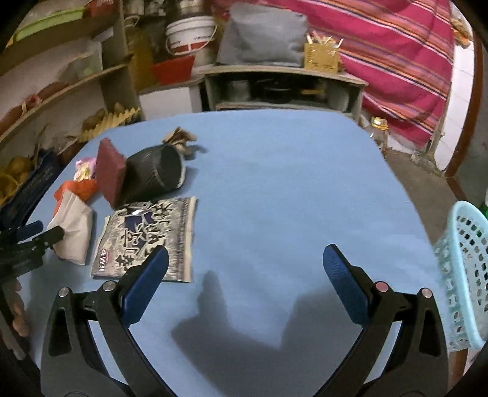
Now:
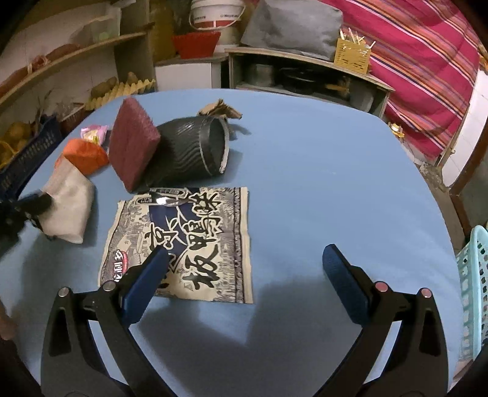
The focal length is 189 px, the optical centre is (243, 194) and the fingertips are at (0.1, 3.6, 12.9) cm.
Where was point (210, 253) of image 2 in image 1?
[160, 245]
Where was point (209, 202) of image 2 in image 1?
[164, 210]
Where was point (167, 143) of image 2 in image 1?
[134, 169]
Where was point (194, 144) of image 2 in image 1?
[150, 168]
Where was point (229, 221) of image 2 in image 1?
[177, 222]
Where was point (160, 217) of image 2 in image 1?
[131, 224]
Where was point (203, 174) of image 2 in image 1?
[162, 190]
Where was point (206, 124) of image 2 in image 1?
[159, 152]
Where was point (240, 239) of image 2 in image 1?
[184, 235]
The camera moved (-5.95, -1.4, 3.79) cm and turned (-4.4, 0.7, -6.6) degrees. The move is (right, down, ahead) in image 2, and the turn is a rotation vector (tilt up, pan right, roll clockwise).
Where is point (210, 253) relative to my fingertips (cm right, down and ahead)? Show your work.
In image 1: (160, 245)
Lens distortion: too large to triangulate
Depth by eye ≈ 12.1 cm
Right of the camera ≈ -2.2 cm
Down from the camera ≈ 3.9 cm
From the fingertips = (right, down, depth) - fingertips = (-2.2, 3.9, 12.1) - (0.1, 3.6, 12.9) = (-2.3, 0.3, -0.8) cm
Between the fingers? maybe
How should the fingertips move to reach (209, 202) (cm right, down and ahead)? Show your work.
In image 1: (164, 210)
Lens distortion: too large to triangulate
Depth by eye ≈ 14.9 cm
Right of the camera = (x - centre x) * depth / focal length = (209 - 243) * 14.9 / 189 = -2.7 cm
Down from the camera = (y - centre y) * depth / focal length = (202 - 194) * 14.9 / 189 = 0.6 cm
From the fingertips = (right, down, depth) - fingertips = (-2.7, 0.6, 14.9) - (0.1, 3.6, 12.9) = (-2.8, -3.0, 2.0) cm
Between the fingers? no
